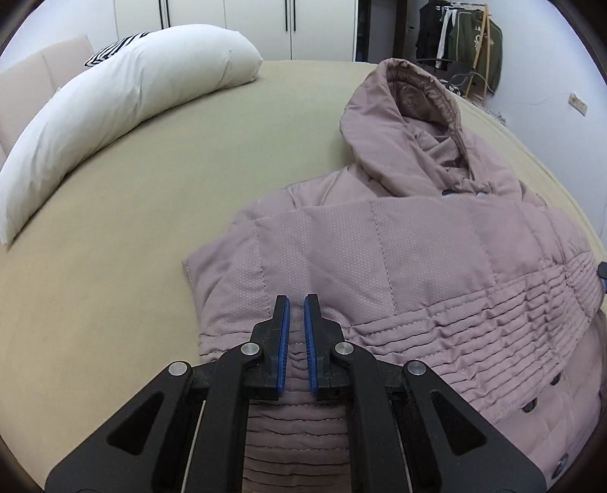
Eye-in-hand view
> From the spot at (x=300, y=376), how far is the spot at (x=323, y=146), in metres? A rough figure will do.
0.28
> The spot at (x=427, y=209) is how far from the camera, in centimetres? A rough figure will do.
14
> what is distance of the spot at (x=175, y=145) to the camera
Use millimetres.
328
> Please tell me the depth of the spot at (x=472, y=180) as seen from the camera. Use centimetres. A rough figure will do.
20
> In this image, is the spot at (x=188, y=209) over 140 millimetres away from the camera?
yes
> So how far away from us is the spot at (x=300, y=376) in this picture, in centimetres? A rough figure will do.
10
